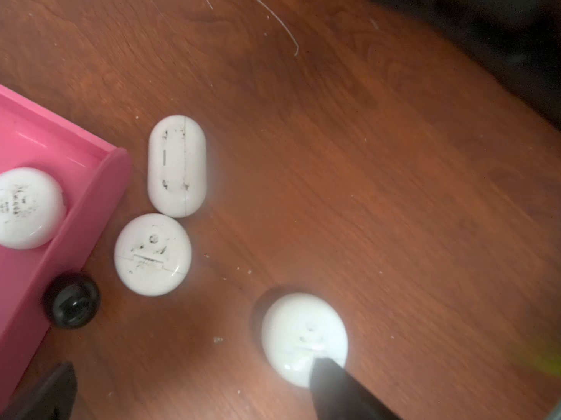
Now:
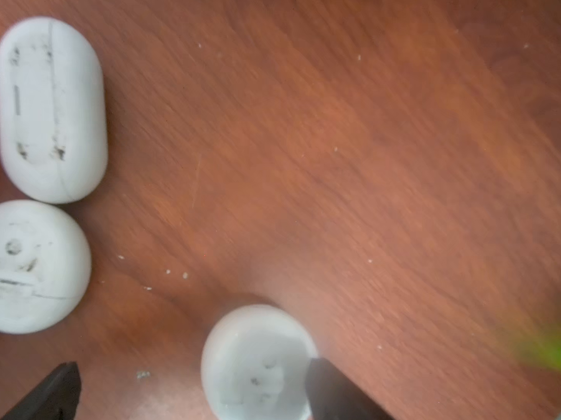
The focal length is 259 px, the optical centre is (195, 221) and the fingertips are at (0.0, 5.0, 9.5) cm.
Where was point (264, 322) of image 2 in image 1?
[307, 301]
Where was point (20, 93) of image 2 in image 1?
[166, 154]
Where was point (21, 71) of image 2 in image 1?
[167, 142]
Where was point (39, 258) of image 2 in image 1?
[167, 246]
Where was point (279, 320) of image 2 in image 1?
[318, 303]
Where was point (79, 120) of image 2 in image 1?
[196, 169]
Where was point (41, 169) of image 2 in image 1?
[174, 195]
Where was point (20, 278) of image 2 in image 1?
[156, 257]
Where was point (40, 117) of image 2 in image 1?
[176, 167]
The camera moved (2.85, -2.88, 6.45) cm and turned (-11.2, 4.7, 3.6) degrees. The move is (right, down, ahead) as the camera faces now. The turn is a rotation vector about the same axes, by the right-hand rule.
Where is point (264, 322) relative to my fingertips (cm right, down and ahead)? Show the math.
Match in image 1: (307, 301)
Lens distortion: small
Without the rotation = (307, 301) rotated by (11.2, -4.7, -3.6) degrees = (282, 241)
Disparity in y = 241 − 322 = -81 px
Pixels from centre = 241 − 221 = 20 px
Depth = (focal length × move down − pixels from centre × move ahead) / disparity = (259 × (-2.88) − 20 × 6.45) / (-81) = (-745.92 − 129) / (-81) = -874.92 / (-81) = 10.8 cm
Right of the camera ≈ 2.9 cm
Down from the camera ≈ 4.0 cm
From the fingertips = (right, down, depth) − fingertips = (2.9, 4.0, 10.8) − (0.0, 5.0, 9.5) = (2.9, -1.0, 1.3) cm
If I closed now, would that point be between the fingertips? no
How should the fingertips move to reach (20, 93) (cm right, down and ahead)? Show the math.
Match in image 1: (166, 154)
Lens distortion: small
Without the rotation = (166, 154) rotated by (11.2, -4.7, -3.6) degrees = (135, 98)
Disparity in x = 135 − 20 = 115 px
Pixels from centre = 135 − 195 = -60 px
Depth = (focal length × move right − pixels from centre × move ahead) / disparity = (259 × 2.85 − (-60) × 6.45) / 115 = (738.15 − (-387)) / 115 = 1125.15 / 115 = 9.8 cm
Right of the camera ≈ -6.6 cm
Down from the camera ≈ -4.5 cm
From the fingertips = (right, down, depth) − fingertips = (-6.6, -4.5, 9.8) − (0.0, 5.0, 9.5) = (-6.6, -9.5, 0.3) cm
If I closed now, would that point be between the fingertips? no
